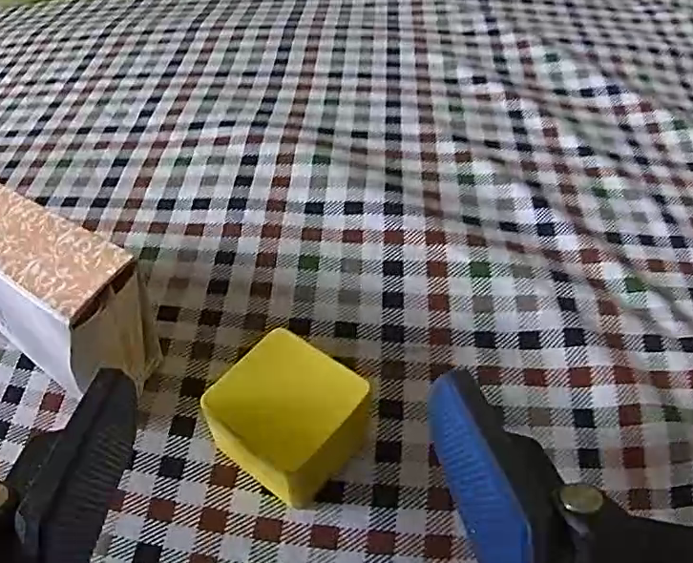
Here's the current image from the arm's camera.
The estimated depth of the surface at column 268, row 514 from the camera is 0.135 m.
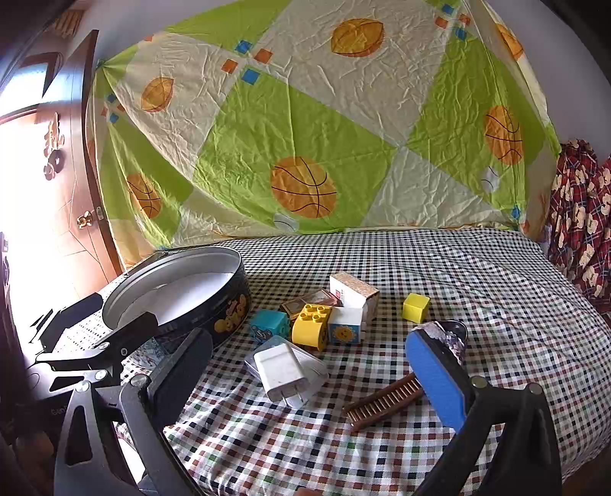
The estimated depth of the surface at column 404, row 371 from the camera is 0.213 m.
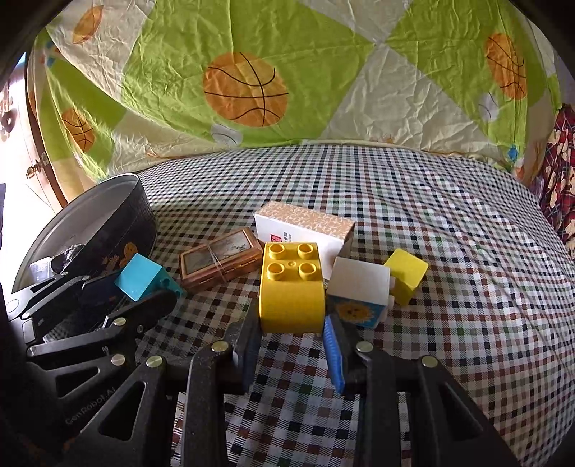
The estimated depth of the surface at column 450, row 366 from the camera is 0.104 m.
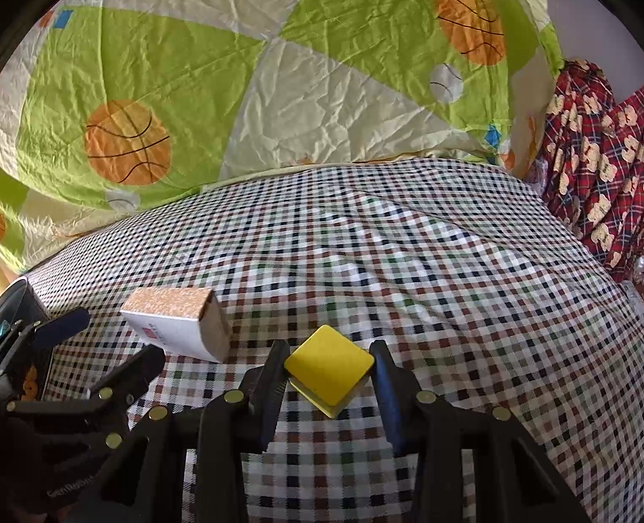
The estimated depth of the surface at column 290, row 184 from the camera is 0.348 m.
